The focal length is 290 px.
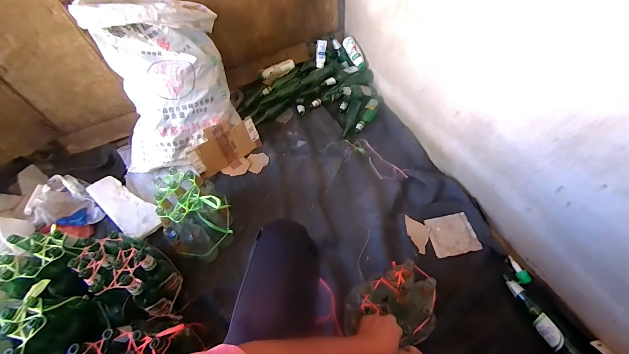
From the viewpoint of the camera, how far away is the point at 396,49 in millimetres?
1222

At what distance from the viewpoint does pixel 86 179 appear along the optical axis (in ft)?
4.21

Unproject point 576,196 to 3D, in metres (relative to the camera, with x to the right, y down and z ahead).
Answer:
(0.681, 0.051, 0.741)

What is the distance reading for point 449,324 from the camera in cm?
88.8

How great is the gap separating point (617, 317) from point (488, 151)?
53.8 centimetres

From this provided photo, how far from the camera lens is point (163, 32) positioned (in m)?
1.01

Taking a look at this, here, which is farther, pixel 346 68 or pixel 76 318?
pixel 346 68

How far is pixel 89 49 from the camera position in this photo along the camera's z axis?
1099 mm

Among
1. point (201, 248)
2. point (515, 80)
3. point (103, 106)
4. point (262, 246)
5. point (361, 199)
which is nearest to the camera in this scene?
point (262, 246)

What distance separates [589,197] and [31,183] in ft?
6.81

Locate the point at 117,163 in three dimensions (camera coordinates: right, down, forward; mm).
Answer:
(-922, -63, 1333)

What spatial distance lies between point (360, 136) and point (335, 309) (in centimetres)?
80.1

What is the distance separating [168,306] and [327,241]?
0.55 metres

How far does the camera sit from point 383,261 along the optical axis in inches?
39.37

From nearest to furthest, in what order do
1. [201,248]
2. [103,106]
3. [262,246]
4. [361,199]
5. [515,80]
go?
[262,246], [515,80], [201,248], [361,199], [103,106]

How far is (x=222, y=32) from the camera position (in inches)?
51.33

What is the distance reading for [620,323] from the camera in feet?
2.42

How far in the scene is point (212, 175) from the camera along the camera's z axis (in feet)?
4.14

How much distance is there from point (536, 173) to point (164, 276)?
1.14 metres

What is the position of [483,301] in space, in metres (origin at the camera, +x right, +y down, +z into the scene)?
(0.526, 0.387, 0.888)

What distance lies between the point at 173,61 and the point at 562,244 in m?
1.41

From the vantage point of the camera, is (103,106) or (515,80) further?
(103,106)

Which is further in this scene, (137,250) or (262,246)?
(137,250)
